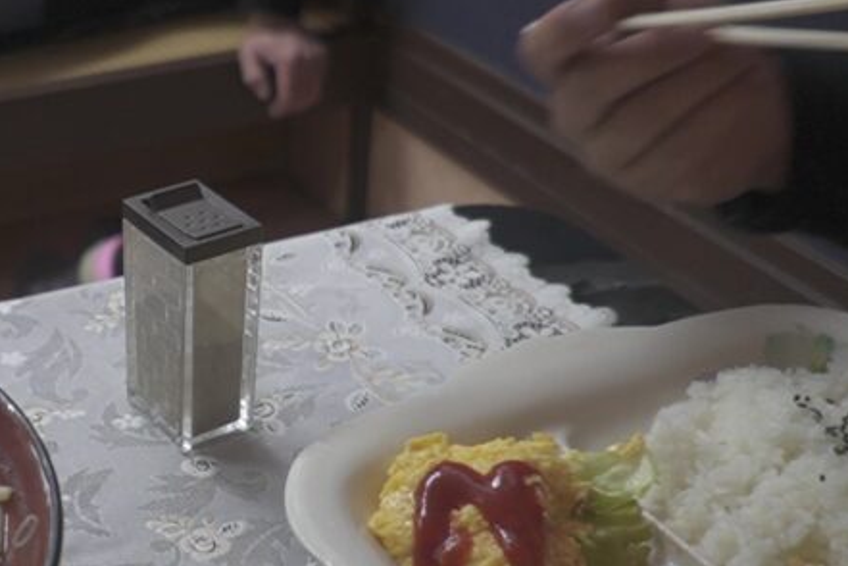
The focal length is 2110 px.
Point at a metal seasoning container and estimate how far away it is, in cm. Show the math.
Position in the image: (191, 310)
Edges: (183, 183), (199, 443)
Size in pixels = sqrt((199 - 183)**2 + (443 - 183)**2) = 260 px
Physical size ~ 9.1 cm
Distance from the camera = focal length * physical size / size in pixels = 2110 * 9.1 / 260 = 73.8 cm
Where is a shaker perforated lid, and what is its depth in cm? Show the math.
Position in the image: (191, 222)
Edges: (124, 206), (260, 237)
Size in pixels = sqrt((260 - 124)**2 + (237 - 206)**2) = 139 px
Physical size ~ 4.8 cm
Distance from the camera = focal length * physical size / size in pixels = 2110 * 4.8 / 139 = 72.9 cm
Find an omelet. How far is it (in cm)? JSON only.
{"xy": [485, 551], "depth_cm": 65.8}
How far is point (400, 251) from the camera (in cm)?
87.2
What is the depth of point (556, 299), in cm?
83.5
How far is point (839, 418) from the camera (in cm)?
70.8
